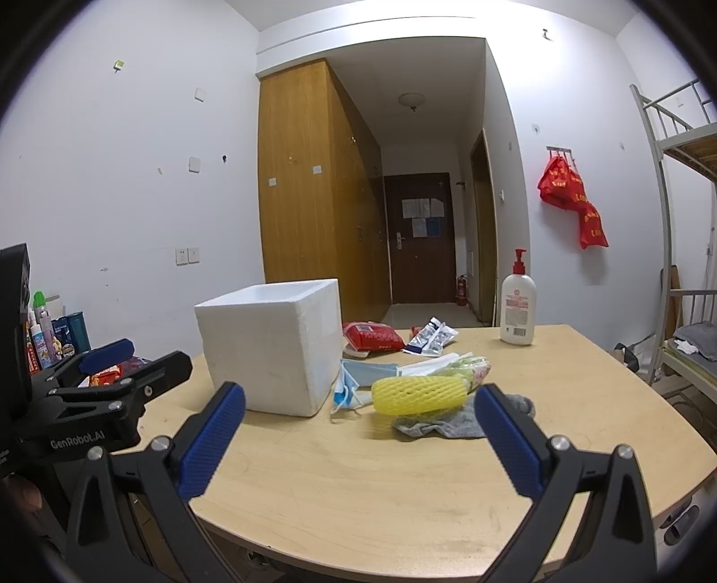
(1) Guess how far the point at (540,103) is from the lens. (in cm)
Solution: About 116.8 centimeters
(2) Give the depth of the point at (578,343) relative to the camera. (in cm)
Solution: About 46.4 centimeters
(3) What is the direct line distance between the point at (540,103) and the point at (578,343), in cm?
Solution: About 177.6 centimeters
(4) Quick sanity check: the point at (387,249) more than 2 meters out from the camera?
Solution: Yes
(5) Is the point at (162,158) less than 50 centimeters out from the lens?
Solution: No
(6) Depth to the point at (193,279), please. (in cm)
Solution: About 130.0 centimeters
